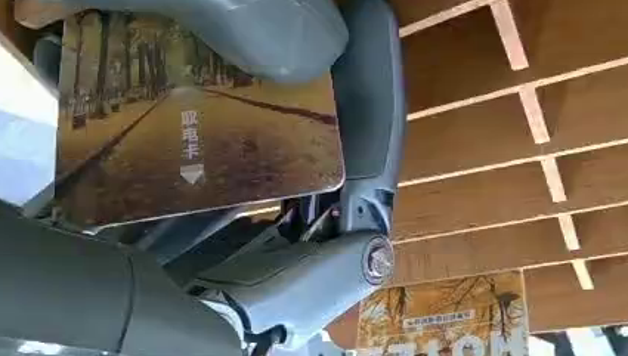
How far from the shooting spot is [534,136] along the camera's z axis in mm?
161

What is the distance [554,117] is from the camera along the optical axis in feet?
0.529

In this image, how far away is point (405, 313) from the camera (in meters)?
0.215

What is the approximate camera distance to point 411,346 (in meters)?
0.205

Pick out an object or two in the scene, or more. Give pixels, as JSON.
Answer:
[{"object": "card", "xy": [195, 135]}]

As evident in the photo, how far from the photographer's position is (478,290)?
207mm

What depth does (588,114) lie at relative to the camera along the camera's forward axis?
0.158 meters
